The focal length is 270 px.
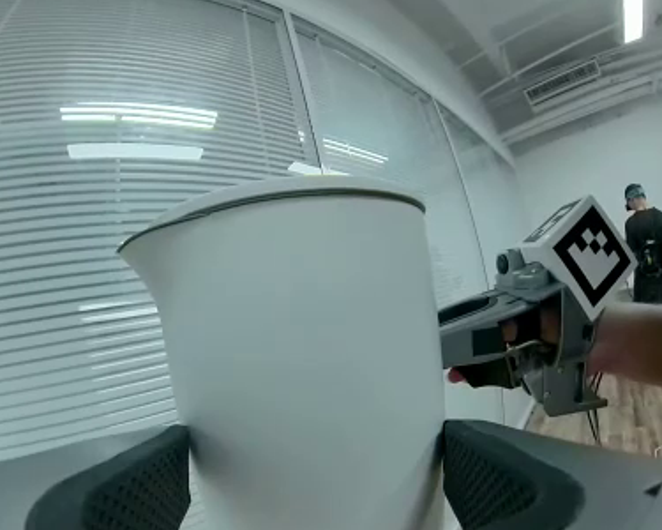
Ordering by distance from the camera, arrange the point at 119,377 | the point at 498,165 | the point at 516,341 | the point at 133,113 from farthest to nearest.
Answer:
the point at 498,165, the point at 133,113, the point at 119,377, the point at 516,341

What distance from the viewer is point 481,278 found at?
1401 millimetres

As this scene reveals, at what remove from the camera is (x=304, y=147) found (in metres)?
0.791

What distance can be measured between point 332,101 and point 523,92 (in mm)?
2974

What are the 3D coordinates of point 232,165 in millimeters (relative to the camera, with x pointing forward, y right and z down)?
(631, -244, -254)

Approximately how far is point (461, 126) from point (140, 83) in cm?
210.5

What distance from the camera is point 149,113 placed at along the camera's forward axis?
0.521 m

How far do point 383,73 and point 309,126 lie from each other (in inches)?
32.89

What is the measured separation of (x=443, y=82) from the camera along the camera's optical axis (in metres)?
1.891

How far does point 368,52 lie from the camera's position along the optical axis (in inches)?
46.84

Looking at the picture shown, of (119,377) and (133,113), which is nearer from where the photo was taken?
(119,377)

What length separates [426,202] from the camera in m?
1.172

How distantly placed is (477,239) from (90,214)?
1.717m

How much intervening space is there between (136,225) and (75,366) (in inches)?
11.50

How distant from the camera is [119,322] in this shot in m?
0.401

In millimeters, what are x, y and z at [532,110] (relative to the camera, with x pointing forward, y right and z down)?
(2526, 2333, -1855)

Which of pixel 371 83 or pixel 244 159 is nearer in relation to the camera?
pixel 244 159

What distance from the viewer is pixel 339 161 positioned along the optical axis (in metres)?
0.865

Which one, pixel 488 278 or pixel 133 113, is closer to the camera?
pixel 133 113

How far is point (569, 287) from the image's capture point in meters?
0.146

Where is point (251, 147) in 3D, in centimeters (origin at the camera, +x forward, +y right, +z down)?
(67.8, -20.9, -31.9)

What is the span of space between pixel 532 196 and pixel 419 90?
8.047 feet

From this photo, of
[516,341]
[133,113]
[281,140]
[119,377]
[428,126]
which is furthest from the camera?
[428,126]
